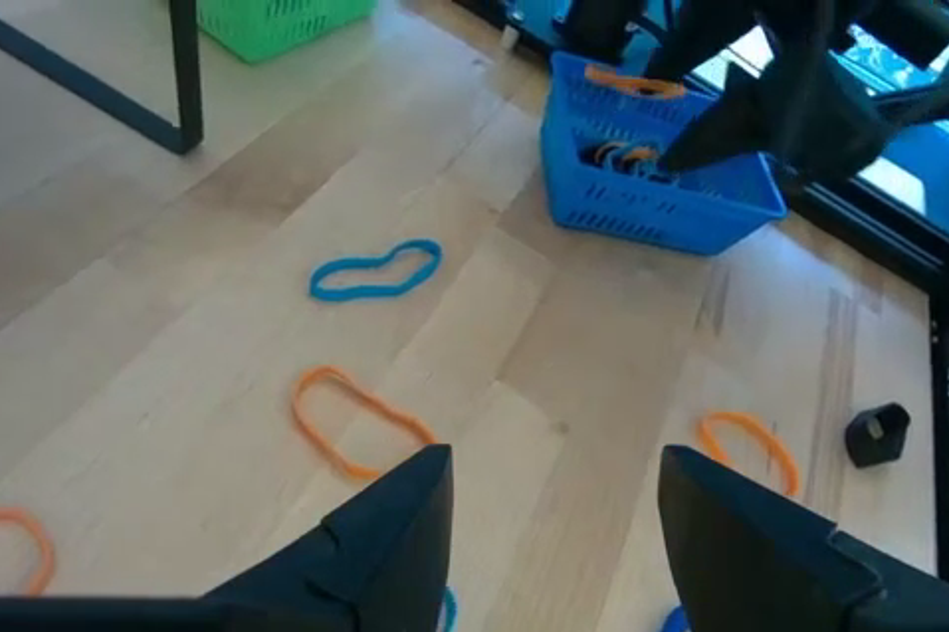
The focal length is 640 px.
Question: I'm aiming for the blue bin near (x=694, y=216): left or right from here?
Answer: To reach the blue bin, the hand has to go right.

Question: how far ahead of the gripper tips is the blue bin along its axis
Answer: Looking down the gripper's axis, the fingertips are behind the blue bin by 316 mm.

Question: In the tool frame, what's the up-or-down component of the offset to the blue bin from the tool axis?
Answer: Aligning the fingers with the blue bin, as seen in the wrist camera, takes a vertical move of 4 mm up.

